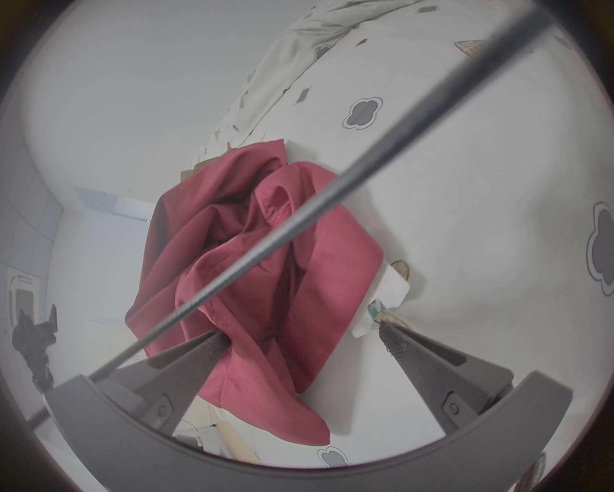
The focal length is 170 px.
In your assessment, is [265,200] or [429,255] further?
[265,200]

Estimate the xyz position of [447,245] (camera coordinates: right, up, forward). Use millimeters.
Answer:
(79, 1, 75)

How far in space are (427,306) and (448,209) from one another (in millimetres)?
56

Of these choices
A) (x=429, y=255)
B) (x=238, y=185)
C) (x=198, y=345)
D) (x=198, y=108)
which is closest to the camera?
(x=198, y=345)

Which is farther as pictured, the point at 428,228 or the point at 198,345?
the point at 428,228

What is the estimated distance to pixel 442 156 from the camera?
8.0 cm

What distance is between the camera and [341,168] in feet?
0.477

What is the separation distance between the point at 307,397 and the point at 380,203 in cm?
18.4

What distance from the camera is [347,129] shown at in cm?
14.8

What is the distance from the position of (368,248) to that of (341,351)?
8.1cm

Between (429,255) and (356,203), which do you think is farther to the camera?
(356,203)

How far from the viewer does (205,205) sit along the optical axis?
149mm

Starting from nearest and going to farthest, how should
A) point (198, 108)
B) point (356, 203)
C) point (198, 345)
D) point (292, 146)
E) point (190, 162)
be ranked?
point (198, 345) → point (356, 203) → point (292, 146) → point (198, 108) → point (190, 162)

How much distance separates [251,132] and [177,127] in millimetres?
907

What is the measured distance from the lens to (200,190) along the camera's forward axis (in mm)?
145

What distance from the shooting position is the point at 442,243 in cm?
7.7

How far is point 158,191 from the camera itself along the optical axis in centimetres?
141.8

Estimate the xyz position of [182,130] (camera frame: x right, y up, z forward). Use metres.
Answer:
(-0.881, 0.820, 0.848)

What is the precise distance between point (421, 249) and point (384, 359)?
0.073 m

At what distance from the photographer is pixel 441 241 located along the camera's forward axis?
0.256 feet

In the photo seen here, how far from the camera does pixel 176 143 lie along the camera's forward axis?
93.2 cm

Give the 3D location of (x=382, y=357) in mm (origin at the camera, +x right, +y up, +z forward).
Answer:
(49, -70, 88)

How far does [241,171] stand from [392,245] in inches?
6.12
